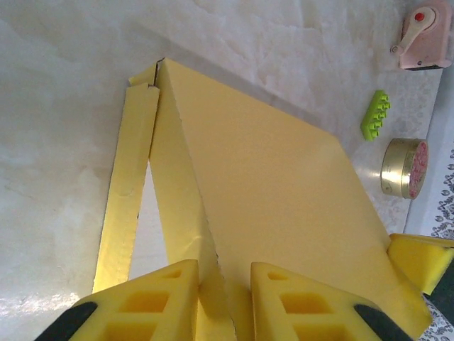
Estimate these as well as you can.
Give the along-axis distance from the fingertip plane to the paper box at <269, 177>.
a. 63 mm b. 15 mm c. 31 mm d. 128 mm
a

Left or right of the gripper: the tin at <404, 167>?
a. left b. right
b

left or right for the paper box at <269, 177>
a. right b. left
a

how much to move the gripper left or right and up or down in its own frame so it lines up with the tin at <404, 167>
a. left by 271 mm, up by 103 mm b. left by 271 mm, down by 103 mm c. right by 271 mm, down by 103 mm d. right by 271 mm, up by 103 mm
c

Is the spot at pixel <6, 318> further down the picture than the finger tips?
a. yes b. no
a

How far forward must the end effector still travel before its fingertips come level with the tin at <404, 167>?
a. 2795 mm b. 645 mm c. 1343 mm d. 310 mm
d

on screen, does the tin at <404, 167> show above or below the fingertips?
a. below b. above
b

